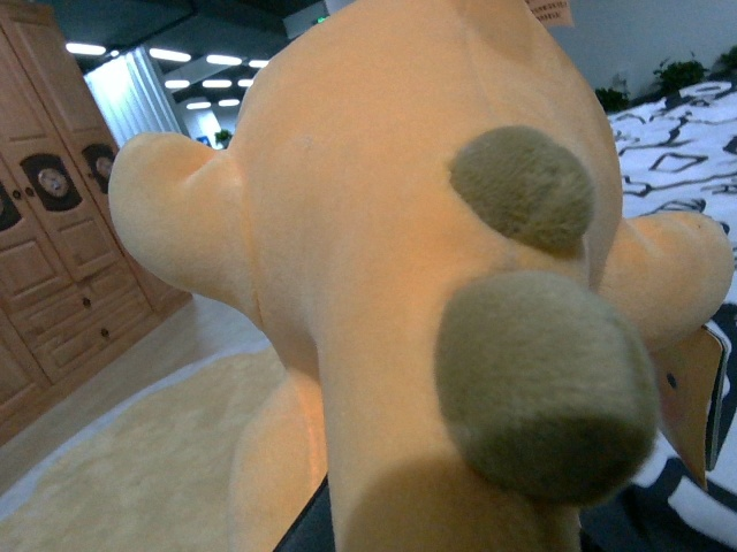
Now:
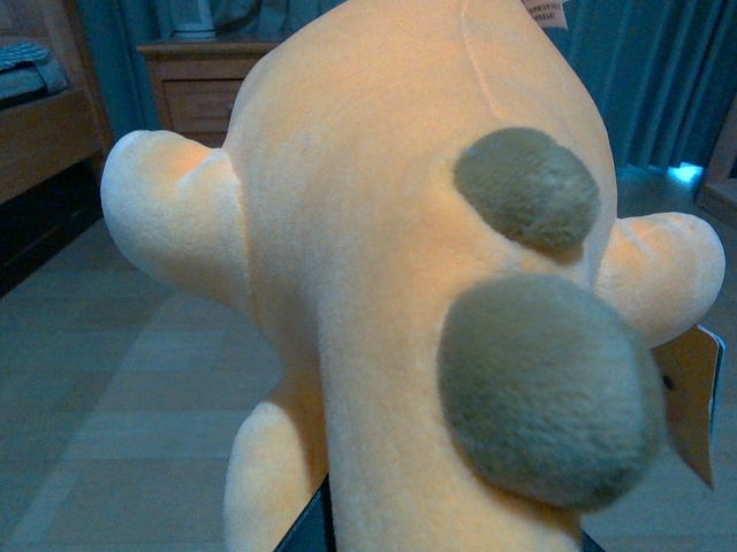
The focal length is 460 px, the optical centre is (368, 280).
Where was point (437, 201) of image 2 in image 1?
moved
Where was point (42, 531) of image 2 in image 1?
out of view
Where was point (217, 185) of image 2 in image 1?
moved
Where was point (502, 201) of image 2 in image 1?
moved
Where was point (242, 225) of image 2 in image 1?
moved
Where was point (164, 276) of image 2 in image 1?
moved
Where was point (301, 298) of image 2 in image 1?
moved
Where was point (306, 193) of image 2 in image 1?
moved
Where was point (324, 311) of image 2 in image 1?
moved
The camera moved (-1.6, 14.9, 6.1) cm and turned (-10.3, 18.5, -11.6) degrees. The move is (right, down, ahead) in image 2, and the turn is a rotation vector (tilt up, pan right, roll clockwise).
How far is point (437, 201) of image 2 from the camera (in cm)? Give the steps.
In image 1: it moved, so can't triangulate
Estimated depth ≈ 6.3 cm
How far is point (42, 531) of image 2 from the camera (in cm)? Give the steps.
In image 1: out of view, so can't triangulate
Estimated depth ≈ 62.5 cm
